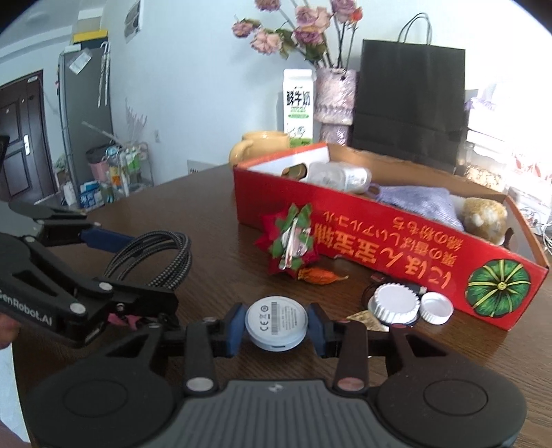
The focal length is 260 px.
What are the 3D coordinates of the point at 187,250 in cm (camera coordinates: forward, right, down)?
(17.7, -6.4, 0.1)

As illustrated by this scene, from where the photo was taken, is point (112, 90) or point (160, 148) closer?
point (160, 148)

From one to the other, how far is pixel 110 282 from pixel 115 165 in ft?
6.31

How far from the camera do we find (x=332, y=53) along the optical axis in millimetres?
503

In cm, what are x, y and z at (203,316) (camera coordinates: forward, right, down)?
(18.6, -5.6, 5.2)

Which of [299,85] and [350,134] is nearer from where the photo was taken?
[299,85]

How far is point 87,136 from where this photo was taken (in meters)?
1.83

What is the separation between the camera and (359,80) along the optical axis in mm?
483

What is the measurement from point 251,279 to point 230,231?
0.09 m

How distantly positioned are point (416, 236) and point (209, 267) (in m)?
0.18

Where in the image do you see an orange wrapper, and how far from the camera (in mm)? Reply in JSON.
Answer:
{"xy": [321, 276], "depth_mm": 213}

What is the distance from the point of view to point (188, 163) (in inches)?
51.13

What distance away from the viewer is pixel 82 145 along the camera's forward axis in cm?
182.1

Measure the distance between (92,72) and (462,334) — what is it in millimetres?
2973

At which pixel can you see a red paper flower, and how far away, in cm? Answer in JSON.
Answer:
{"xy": [290, 241], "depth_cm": 21.2}

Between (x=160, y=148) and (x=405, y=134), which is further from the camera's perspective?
(x=160, y=148)

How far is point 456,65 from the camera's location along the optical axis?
31.3 centimetres

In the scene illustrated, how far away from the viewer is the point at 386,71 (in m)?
0.43

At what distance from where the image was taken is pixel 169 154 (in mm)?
1397
